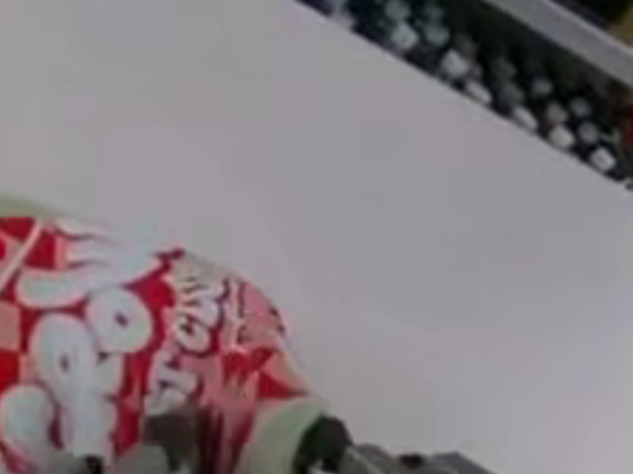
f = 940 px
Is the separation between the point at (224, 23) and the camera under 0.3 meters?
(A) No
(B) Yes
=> A
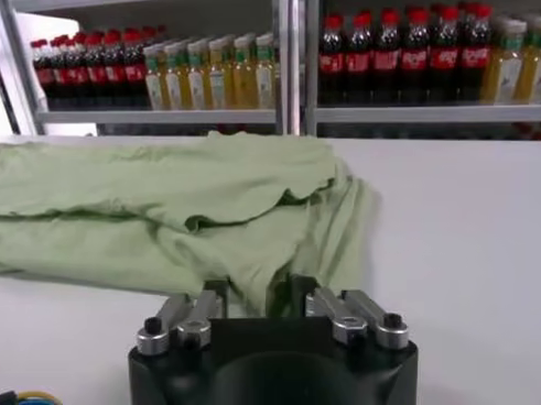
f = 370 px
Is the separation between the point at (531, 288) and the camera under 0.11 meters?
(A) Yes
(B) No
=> B
